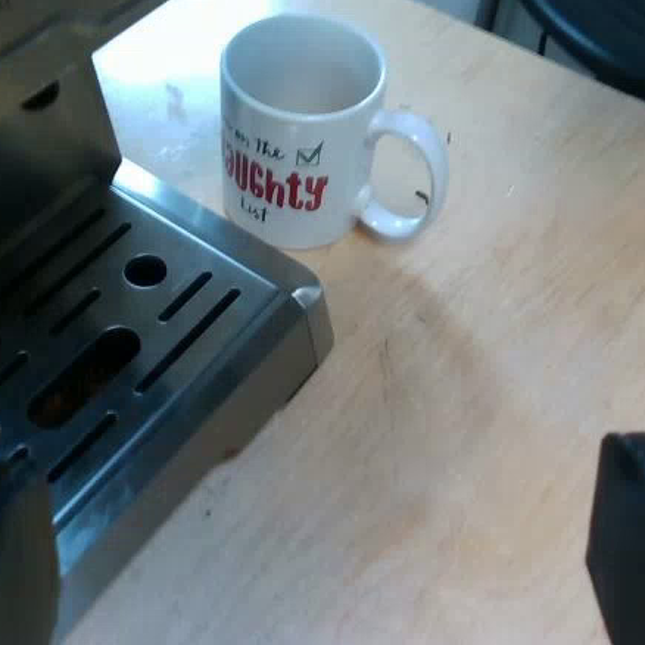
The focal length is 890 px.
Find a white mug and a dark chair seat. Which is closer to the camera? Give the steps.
White mug: at (307, 131), depth ≈ 40.8 cm
Dark chair seat: at (638, 5), depth ≈ 93.7 cm
Depths: 40.8 < 93.7
Answer: white mug
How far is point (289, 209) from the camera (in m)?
0.45
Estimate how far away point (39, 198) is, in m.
0.40
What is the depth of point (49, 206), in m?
0.41
